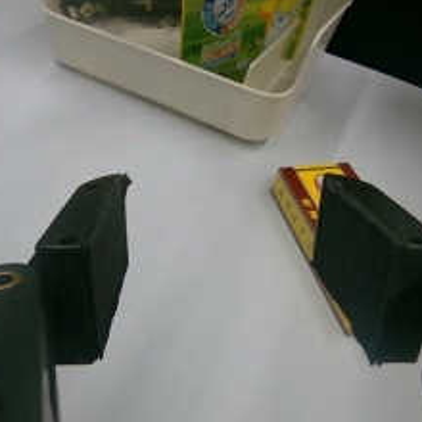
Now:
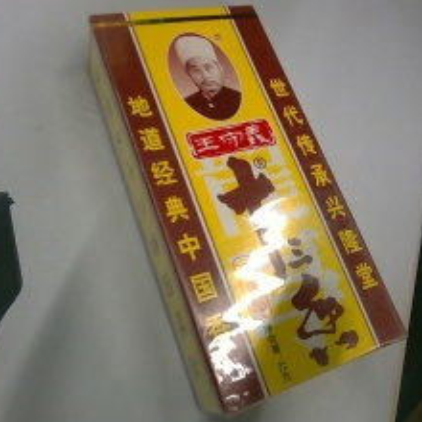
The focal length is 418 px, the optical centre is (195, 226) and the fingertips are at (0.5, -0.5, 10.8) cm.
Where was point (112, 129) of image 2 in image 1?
[288, 215]
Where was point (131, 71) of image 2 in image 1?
[300, 188]
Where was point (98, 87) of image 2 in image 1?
[281, 198]
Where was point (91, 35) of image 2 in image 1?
[278, 175]
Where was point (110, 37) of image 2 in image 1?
[288, 174]
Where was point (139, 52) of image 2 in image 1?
[301, 181]
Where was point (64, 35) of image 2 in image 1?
[259, 178]
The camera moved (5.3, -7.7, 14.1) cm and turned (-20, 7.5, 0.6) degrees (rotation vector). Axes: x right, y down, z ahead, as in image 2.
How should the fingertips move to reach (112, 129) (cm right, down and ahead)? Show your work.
In image 1: (288, 215)
Lens distortion: small
Without the rotation = (288, 215) rotated by (20, -7.5, -0.6) degrees = (235, 62)
Disparity in x = 235 - 112 = 123 px
Pixels from centre = 235 - 195 = 40 px
Depth = (focal length * move right - pixels from centre * move ahead) / disparity = (418 * 5.3 - 40 * 14.1) / 123 = (2215.4 - 564) / 123 = 1651.4 / 123 = 13.4 cm
Right of the camera = (x - centre x) * depth / focal length = (112 - 195) * 13.4 / 418 = -2.7 cm
Down from the camera = (y - centre y) * depth / focal length = (129 - 226) * 13.4 / 418 = -3.1 cm
From the fingertips = (right, down, depth) - fingertips = (-2.7, -3.1, 13.4) - (0.5, -0.5, 10.8) = (-3.2, -2.6, 2.6) cm
If I closed now, would that point be between the fingertips? no
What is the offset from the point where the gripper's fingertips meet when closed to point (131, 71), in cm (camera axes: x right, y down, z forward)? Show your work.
In image 1: (300, 188)
Lens distortion: small
Without the rotation = (300, 188) rotated by (20, -7.5, -0.6) degrees = (249, 31)
Disparity in x = 249 - 131 = 118 px
Pixels from centre = 249 - 195 = 54 px
Depth = (focal length * move right - pixels from centre * move ahead) / disparity = (418 * 5.3 - 54 * 14.1) / 118 = (2215.4 - 761.4) / 118 = 1454 / 118 = 12.3 cm
Right of the camera = (x - centre x) * depth / focal length = (131 - 195) * 12.3 / 418 = -1.9 cm
Down from the camera = (y - centre y) * depth / focal length = (71 - 226) * 12.3 / 418 = -4.6 cm
From the fingertips = (right, down, depth) - fingertips = (-1.9, -4.6, 12.3) - (0.5, -0.5, 10.8) = (-2.4, -4.1, 1.5) cm
If I closed now, would that point be between the fingertips? no
